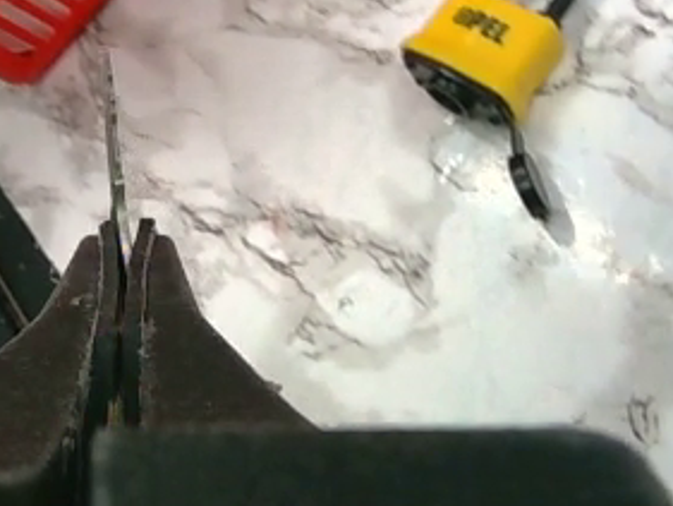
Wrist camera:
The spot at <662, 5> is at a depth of 341 millimeters.
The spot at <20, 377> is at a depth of 86 millimeters.
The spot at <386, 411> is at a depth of 340 millimeters.
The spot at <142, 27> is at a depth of 479 millimeters.
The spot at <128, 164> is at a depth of 448 millimeters.
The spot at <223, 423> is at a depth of 82 millimeters.
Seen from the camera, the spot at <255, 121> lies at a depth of 417 millimeters.
